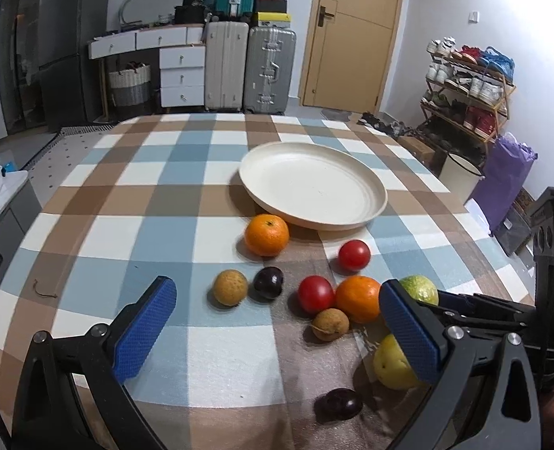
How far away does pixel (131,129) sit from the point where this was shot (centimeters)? Estimated at 39.0 cm.
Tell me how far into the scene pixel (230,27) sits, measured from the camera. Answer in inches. The depth is 46.2 in.
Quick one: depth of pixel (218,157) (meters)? Its depth is about 0.339 m.
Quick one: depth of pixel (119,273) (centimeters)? It's about 17.6 cm away.
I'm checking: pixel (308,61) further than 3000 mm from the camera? No.
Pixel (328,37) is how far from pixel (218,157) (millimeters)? The distance is about 1998 mm.
